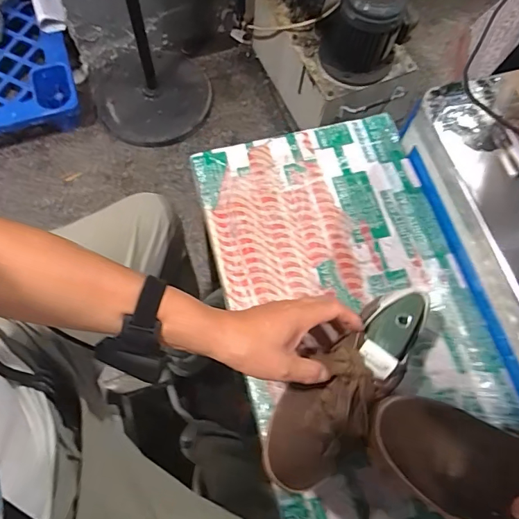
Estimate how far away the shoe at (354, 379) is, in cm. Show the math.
Opposite edges: (406, 288), (288, 491)
True span across the view ≈ 25.3 cm
Apparent span = √((406 − 288)² + (491 − 288)²) = 235 px
Focal length ≈ 440 px
Depth = focal length × true span ÷ apparent span = 440 × 25.3 ÷ 235 = 47.4 cm
